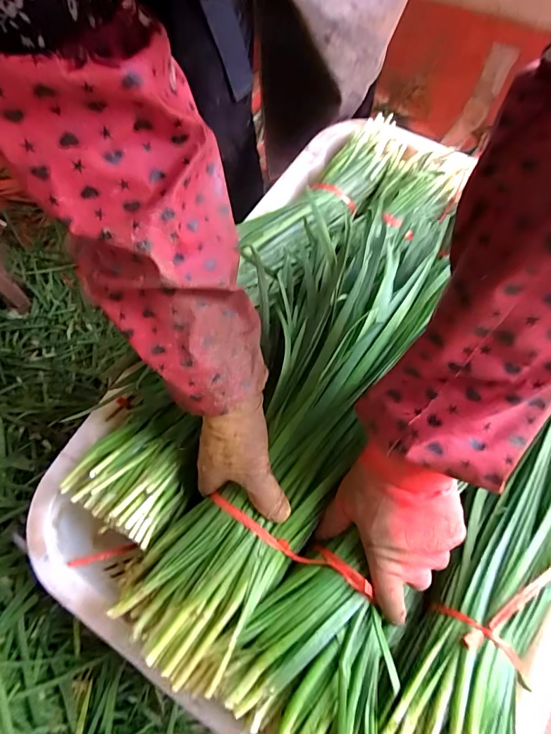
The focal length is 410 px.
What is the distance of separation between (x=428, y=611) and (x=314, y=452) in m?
0.173

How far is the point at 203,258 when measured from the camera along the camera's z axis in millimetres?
274

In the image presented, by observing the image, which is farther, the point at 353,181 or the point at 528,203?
the point at 353,181

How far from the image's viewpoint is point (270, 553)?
13.24 inches

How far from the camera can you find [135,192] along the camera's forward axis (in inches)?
9.59

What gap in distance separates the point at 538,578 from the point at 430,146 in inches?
18.88

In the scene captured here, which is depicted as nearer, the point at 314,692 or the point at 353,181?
the point at 314,692

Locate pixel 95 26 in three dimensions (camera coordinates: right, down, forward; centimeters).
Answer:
(-8.8, -16.6, 19.8)

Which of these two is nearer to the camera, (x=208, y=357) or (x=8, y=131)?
(x=8, y=131)

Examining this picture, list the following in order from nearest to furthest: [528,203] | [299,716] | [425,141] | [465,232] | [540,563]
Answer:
[528,203], [465,232], [299,716], [540,563], [425,141]

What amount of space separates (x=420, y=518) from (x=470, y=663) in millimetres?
112

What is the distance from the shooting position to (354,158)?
510 mm

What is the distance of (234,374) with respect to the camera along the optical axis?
0.311 m

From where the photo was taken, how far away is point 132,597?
12.84 inches

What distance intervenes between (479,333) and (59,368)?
0.726 metres

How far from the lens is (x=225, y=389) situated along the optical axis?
0.309m

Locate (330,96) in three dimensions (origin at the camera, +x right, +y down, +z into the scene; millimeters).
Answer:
(70, -344, 516)

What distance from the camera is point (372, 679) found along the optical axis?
1.002ft

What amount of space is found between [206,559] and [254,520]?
5.0cm

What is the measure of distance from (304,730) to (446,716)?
0.099m

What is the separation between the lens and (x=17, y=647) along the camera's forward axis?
0.468 meters

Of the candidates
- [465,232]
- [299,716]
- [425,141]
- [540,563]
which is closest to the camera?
[465,232]

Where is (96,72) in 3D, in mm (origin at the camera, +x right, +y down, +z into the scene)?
(-85, -139, 192)
